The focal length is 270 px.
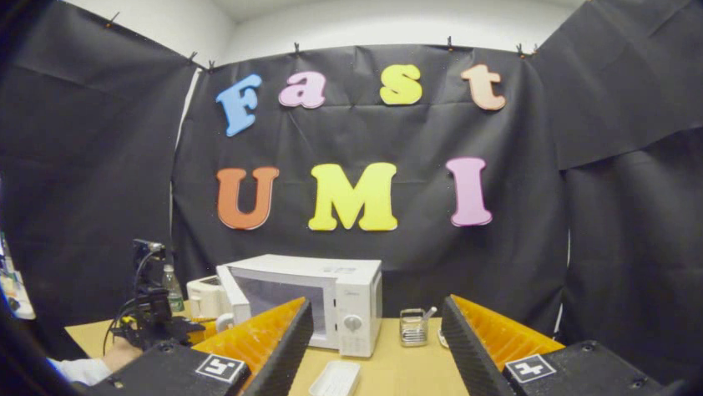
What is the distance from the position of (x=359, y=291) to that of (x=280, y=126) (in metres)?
0.952

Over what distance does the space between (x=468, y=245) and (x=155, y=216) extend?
4.624ft

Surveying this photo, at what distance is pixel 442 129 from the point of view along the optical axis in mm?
1077

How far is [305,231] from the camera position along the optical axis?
43.12 inches

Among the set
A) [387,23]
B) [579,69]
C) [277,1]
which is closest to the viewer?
[579,69]

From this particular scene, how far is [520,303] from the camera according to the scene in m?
0.871

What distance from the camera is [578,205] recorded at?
2.535ft

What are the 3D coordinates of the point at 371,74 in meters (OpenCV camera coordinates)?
(0.088, -0.693, 1.194)

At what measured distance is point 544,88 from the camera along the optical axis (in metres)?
0.937

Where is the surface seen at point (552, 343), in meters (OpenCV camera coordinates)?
(0.084, 0.072, 0.073)

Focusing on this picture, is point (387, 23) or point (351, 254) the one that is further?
point (387, 23)

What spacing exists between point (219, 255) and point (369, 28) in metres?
1.930

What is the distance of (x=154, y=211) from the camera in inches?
40.12

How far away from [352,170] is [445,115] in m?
0.498

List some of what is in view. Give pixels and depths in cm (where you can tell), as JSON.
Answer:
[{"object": "microwave", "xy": [358, 303], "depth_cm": 57.6}, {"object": "small wire holder", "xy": [412, 327]}]

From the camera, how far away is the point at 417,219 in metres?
1.028

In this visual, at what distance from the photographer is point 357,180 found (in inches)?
43.83
